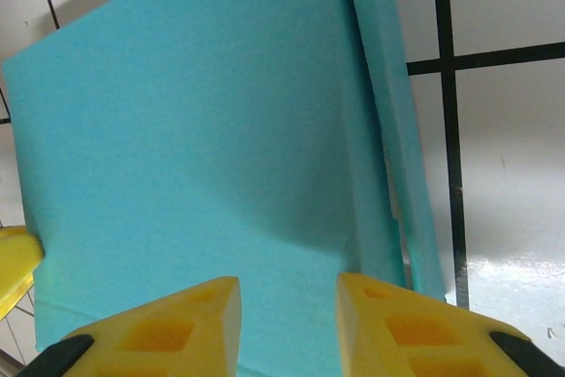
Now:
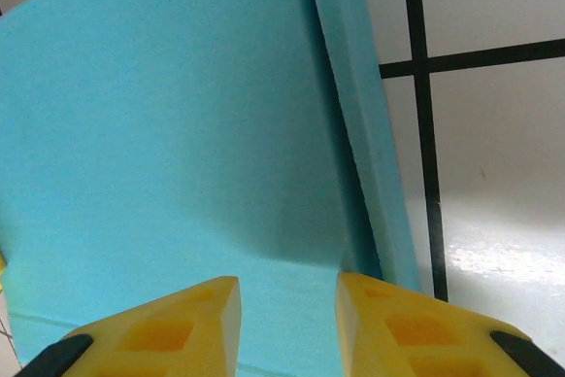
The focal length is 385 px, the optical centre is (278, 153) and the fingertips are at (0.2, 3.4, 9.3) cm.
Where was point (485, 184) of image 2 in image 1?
[505, 170]
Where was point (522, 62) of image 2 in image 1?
[544, 60]
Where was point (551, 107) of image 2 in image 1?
out of view
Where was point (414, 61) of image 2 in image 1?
[441, 59]
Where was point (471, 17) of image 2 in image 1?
[496, 20]
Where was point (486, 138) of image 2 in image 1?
[507, 130]
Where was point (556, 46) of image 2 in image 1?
out of view
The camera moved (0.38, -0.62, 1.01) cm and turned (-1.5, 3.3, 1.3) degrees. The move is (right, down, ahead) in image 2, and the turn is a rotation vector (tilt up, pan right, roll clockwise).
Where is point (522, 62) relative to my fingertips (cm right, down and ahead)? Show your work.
Match in image 1: (544, 60)
Lens distortion: small
With the camera's turn undone = (544, 60) rotated by (1.5, -3.3, -1.3) degrees = (512, 47)
Shift in y = 47 - 62 = -15 px
Pixels from centre = 47 - 153 = -106 px
Depth = (focal length × move down - pixels from centre × move ahead) / shift = (385 × (-0.62) - (-106) × 1.01) / (-15) = (-238.7 - (-107.06)) / (-15) = -131.64 / (-15) = 8.8 cm
Right of the camera = (x - centre x) × depth / focal length = (522 - 278) × 8.8 / 385 = 5.6 cm
Down from the camera = (y - centre y) × depth / focal length = (62 - 153) × 8.8 / 385 = -2.1 cm
From the fingertips = (right, down, depth) - fingertips = (5.6, -2.1, 8.8) - (0.2, 3.4, 9.3) = (5.4, -5.5, -0.5) cm
If I closed now, would that point be between the fingertips? no
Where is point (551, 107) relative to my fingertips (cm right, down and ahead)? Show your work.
Match in image 1: out of view, so can't triangulate
Estimated depth ≈ 8.8 cm
Right of the camera = (x - centre x) × depth / focal length = (551 - 278) × 8.8 / 385 = 6.2 cm
Down from the camera = (y - centre y) × depth / focal length = (107 - 153) × 8.8 / 385 = -1.1 cm
From the fingertips = (right, down, depth) - fingertips = (6.2, -1.1, 8.8) - (0.2, 3.4, 9.3) = (6.0, -4.5, -0.5) cm
If I closed now, would that point be between the fingertips? no
